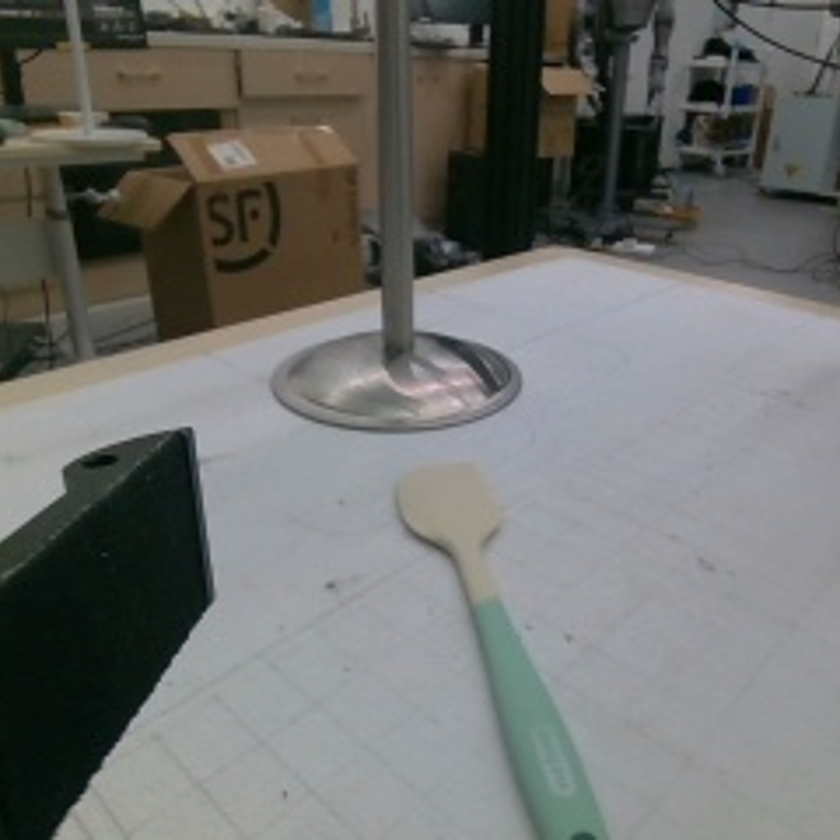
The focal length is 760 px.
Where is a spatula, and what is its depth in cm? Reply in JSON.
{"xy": [446, 498], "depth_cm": 34.0}
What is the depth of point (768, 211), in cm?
453.8
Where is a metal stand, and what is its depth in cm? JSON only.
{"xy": [393, 379], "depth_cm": 44.9}
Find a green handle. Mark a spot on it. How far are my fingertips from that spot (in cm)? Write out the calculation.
Where the fingertips would meet: pixel (558, 470), depth ≈ 11.4 cm
Green handle: pixel (537, 740), depth ≈ 22.2 cm
Ahead = object depth - fingertip depth = 22.2 - 11.4 = 10.8 cm
Right of the fingertips ≈ 0.3 cm
Down from the fingertips ≈ 8.6 cm
Straight-line distance = sqrt(ahead^2 + right^2 + down^2) = sqrt(10.8^2 + 0.3^2 + 8.6^2) = 13.8 cm
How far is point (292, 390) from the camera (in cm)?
43.8
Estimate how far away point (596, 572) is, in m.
0.30
